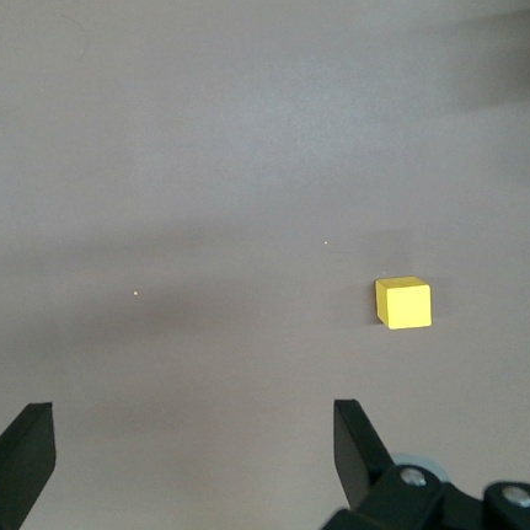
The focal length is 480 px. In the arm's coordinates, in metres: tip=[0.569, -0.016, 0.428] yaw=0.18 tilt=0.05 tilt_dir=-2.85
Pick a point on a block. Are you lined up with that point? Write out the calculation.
Block: pixel (403, 301)
Going straight down, the gripper lands at: (230, 242)
Gap right in the image ≈ 0.201 m
Gap up in the image ≈ -0.065 m
Image right, in the arm's axes = (cos(yaw), sin(yaw)) = (cos(0.18), sin(0.18)) = (0.984, 0.179)
Image up, in the arm's axes = (-sin(yaw), cos(yaw)) = (-0.179, 0.984)
Move = gap right * image right + gap up * image up = 0.201 * (0.984, 0.179) + (-0.065) * (-0.179, 0.984) = (0.209, -0.028) m
Target = tip + move = (0.569, -0.016) + (0.209, -0.028) = (0.778, -0.044) m
Distance to move = sqrt(0.209^2 + (-0.028)^2) = 0.211 m
Lined up (within 0.02 m)? 0.211 >= 0.02, so no
